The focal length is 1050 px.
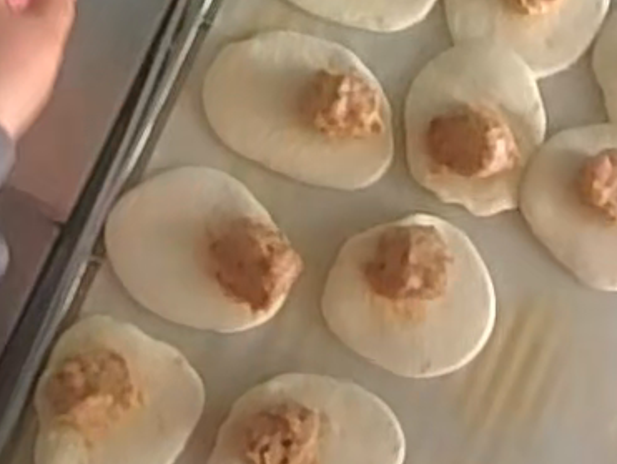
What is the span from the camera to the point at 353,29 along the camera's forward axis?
0.61 m

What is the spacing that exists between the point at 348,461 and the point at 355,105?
0.20 m

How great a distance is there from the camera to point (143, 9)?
63.3 centimetres

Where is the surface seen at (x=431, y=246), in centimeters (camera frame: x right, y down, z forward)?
(6.6, 0.8, 56.5)

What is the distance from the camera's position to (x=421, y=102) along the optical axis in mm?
609

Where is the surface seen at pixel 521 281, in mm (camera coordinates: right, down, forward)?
(122, 29, 608)

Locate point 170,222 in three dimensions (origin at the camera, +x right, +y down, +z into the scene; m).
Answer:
(-0.076, -0.006, 0.574)

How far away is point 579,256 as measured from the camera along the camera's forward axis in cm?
61.6

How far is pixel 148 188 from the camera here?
22.59 inches

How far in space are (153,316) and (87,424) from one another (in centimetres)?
7.4

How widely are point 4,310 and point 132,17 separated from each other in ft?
0.63

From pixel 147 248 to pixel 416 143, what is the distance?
165mm

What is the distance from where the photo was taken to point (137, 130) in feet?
1.95

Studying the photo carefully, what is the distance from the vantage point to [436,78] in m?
0.61

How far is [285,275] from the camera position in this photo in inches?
21.67

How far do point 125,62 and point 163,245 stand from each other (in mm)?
130

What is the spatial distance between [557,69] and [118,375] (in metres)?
0.31

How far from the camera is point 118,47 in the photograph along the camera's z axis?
629 mm
